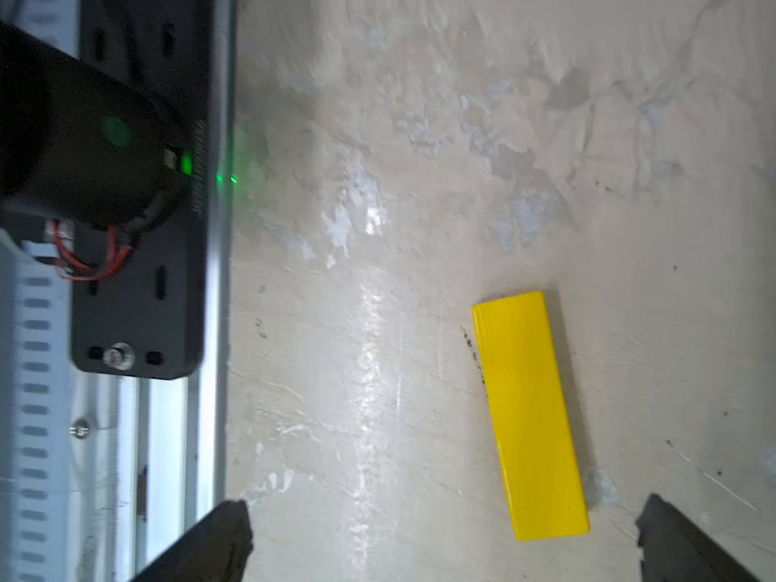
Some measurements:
From the wrist camera, does the yellow block at 514,337 show up left or right of the gripper? Format: JSON -> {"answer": "right"}
What distance is the yellow block at 514,337 from the camera at (inches)? Format: JSON -> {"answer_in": 6.6}
